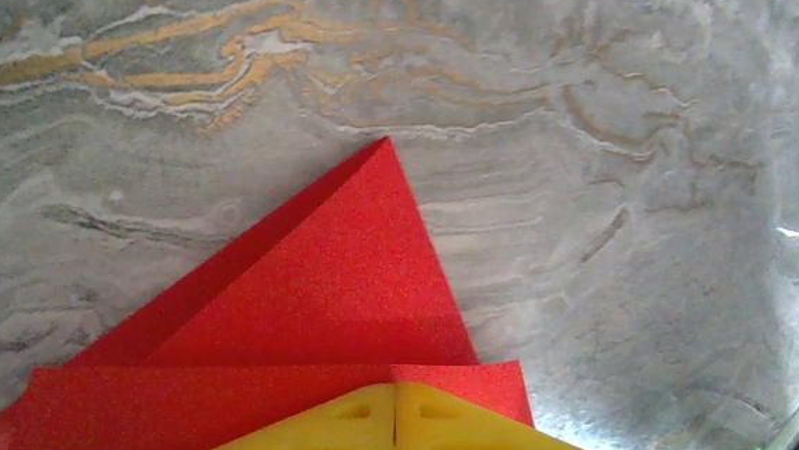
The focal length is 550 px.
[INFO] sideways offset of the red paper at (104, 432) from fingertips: left by 0.033 m
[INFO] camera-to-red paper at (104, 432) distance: 0.062 m
